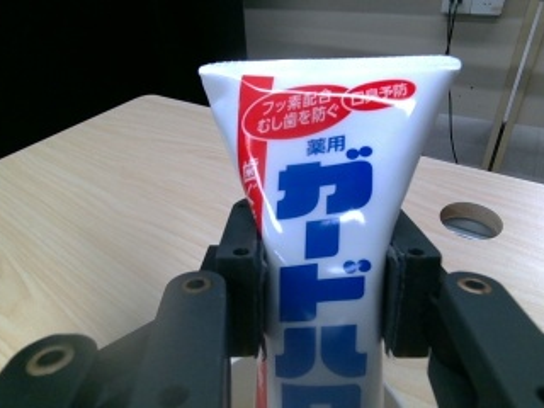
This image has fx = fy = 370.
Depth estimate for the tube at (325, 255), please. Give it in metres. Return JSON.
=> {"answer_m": 0.080}
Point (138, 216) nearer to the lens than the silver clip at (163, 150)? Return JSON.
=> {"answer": null}
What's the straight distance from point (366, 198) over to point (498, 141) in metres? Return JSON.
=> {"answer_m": 1.457}
